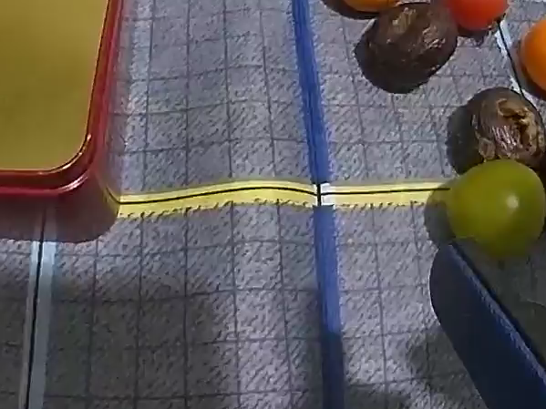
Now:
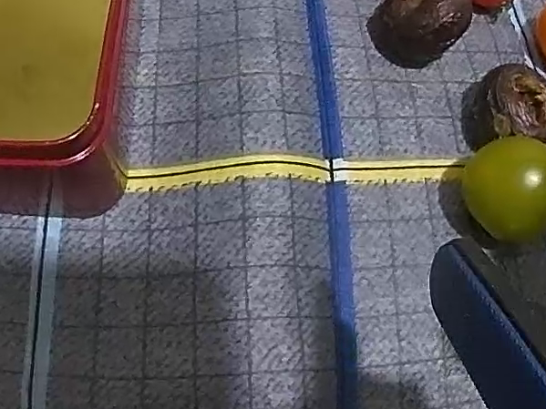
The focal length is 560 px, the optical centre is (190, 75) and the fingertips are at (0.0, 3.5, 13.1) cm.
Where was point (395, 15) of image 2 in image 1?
[380, 41]
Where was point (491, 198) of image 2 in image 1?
[475, 221]
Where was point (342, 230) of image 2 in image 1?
[329, 254]
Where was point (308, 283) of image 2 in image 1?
[295, 306]
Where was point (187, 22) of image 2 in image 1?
[177, 50]
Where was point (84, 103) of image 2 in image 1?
[76, 133]
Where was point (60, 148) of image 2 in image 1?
[53, 177]
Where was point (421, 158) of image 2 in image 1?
[407, 182]
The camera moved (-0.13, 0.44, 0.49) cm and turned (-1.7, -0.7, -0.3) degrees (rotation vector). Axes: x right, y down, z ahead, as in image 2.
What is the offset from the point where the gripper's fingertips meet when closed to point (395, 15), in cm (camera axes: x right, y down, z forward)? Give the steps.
In image 1: (380, 41)
Lens distortion: too large to triangulate
Estimated depth ≈ 21.4 cm
Right of the camera ≈ 8.2 cm
Down from the camera ≈ -2.4 cm
From the fingertips = (right, down, depth) − fingertips = (8.2, -2.4, 21.4) − (0.0, 3.5, 13.1) = (8.2, -5.9, 8.3) cm
If I closed now, would that point be between the fingertips? no
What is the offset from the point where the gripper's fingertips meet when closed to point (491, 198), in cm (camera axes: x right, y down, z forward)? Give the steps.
In image 1: (475, 221)
Lens distortion: too large to triangulate
Estimated depth ≈ 16.0 cm
Right of the camera ≈ 9.8 cm
Down from the camera ≈ 4.0 cm
From the fingertips = (right, down, depth) − fingertips = (9.8, 4.0, 16.0) − (0.0, 3.5, 13.1) = (9.8, 0.5, 2.9) cm
If I closed now, would that point be between the fingertips? no
